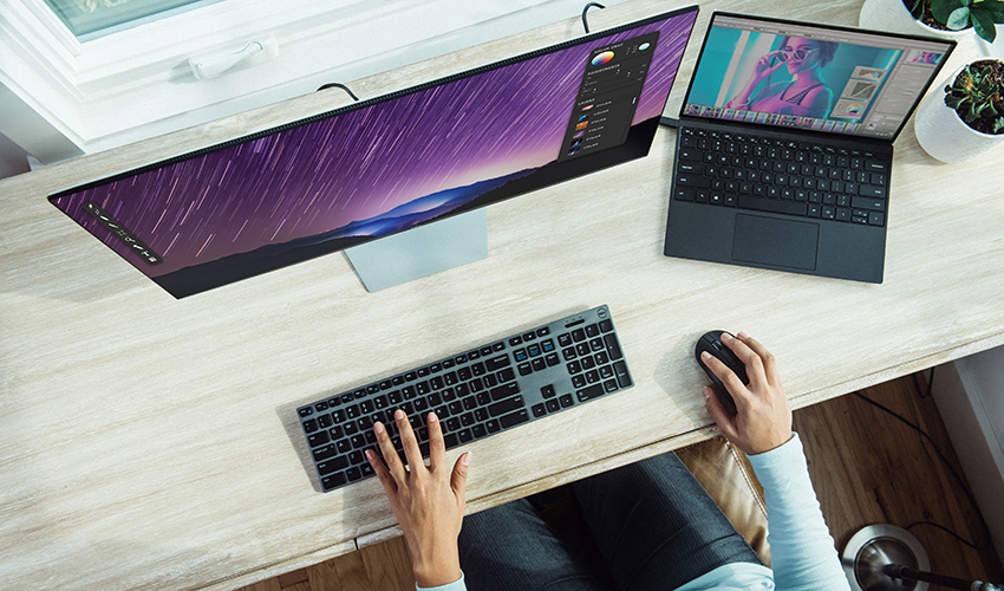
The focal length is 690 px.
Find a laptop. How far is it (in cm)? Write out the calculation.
Location: (795, 144)
Edges: (717, 260), (868, 31)
Size in the image = √((868 - 717)² + (260 - 31)²) = 274 px
Real size ≈ 35.7 cm
Depth = focal length · real size / size in the image = 690 · 35.7 / 274 = 89.9 cm
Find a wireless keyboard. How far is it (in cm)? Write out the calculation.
Location: (469, 394)
Edges: (308, 443), (620, 346)
Size in the image = √((620 - 308)² + (443 - 346)²) = 327 px
Real size ≈ 40.7 cm
Depth = focal length · real size / size in the image = 690 · 40.7 / 327 = 85.9 cm
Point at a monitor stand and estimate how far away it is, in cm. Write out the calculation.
Location: (421, 251)
Edges: (356, 271), (487, 231)
Size in the image = √((487 - 356)² + (271 - 231)²) = 137 px
Real size ≈ 17.3 cm
Depth = focal length · real size / size in the image = 690 · 17.3 / 137 = 87.1 cm
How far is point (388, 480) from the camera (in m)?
0.828
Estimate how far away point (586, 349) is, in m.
0.863
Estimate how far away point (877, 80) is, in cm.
81.3
